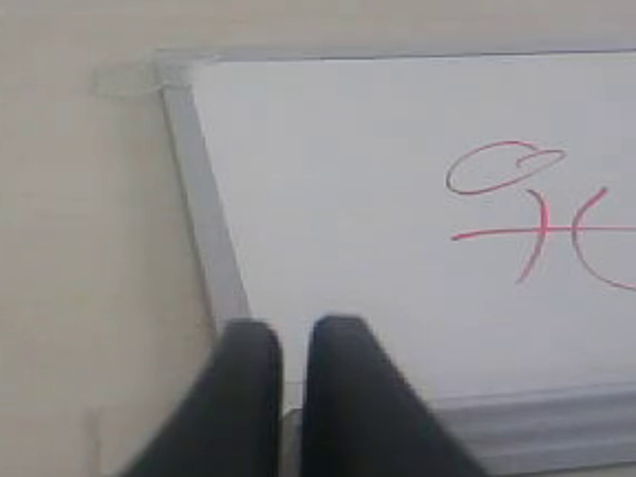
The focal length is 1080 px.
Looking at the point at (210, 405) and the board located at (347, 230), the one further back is the board located at (347, 230).
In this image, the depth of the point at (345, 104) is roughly 54.0cm.
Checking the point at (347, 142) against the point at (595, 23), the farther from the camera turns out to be the point at (595, 23).
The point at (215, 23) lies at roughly 63.0cm from the camera.
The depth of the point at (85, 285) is 42.3cm.
